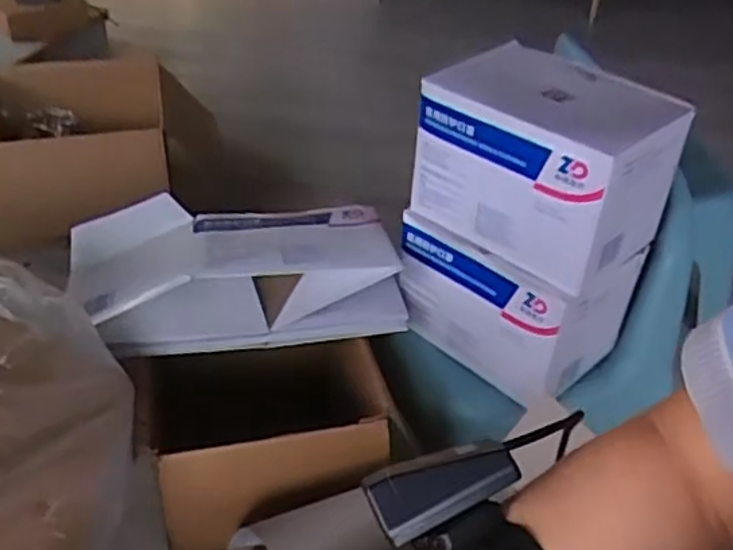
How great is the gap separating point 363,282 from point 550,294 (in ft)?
0.808

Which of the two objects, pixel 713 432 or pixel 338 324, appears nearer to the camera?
pixel 713 432

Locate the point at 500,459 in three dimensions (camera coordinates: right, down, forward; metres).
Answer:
(0.063, 0.087, 0.366)

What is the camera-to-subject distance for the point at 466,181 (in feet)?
3.221

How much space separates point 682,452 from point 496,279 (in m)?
0.644

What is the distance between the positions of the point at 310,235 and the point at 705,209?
800 millimetres

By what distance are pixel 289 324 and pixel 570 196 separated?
403 mm

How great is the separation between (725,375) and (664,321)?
81.4cm

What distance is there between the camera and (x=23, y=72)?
7.443ft

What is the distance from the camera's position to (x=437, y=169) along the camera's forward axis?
40.00 inches

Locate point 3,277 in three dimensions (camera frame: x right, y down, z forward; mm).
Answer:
(-379, 2, 810)

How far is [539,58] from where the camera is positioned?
42.93 inches

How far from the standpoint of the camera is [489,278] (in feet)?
3.311

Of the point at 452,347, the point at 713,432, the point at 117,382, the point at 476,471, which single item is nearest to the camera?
the point at 713,432

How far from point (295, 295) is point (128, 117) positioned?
155.2 cm

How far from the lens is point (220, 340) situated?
102.0 centimetres

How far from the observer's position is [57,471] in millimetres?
706

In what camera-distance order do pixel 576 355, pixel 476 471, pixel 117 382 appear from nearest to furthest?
pixel 476 471, pixel 117 382, pixel 576 355

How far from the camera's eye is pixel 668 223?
1.034 meters

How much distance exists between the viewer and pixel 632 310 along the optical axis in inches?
42.16

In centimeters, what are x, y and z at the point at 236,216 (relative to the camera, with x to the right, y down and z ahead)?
(-18.7, -8.4, 111.7)

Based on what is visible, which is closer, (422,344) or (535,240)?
(535,240)
